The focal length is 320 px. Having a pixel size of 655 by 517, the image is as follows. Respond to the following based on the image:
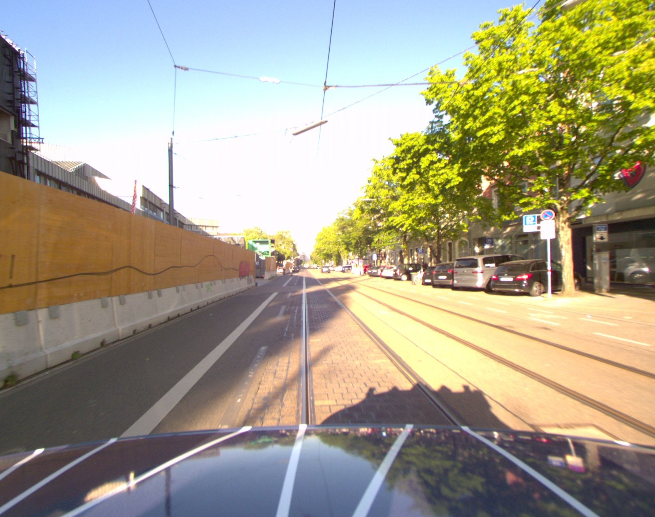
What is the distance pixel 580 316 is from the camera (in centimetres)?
1049

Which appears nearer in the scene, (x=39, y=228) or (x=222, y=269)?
(x=39, y=228)

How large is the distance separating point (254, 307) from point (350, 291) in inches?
332

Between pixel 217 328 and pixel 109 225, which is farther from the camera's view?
pixel 217 328

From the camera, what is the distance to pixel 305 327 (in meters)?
8.68

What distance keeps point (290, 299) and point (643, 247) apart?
1830 cm

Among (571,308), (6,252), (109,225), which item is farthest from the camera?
(571,308)

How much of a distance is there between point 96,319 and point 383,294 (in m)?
14.1

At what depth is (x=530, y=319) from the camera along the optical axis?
33.0 feet

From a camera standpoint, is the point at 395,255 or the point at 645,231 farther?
the point at 395,255

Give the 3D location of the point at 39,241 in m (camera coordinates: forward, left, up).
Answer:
(4.76, 4.70, 0.28)

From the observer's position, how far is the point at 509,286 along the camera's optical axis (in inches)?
565

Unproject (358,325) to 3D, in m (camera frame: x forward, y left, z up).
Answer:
(8.71, -0.80, -1.86)

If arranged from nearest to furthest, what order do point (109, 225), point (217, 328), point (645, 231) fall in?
point (109, 225) < point (217, 328) < point (645, 231)

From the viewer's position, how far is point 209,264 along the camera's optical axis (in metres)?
14.0

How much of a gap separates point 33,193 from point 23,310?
1822 millimetres

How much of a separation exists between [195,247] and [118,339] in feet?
19.6

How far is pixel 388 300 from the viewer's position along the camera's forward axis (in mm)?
14847

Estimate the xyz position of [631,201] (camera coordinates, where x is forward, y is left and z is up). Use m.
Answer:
(15.63, -13.71, 2.56)

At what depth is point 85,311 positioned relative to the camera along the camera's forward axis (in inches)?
229

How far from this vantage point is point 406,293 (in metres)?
18.5

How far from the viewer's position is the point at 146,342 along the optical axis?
7.18 meters

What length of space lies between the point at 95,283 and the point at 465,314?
34.5 feet
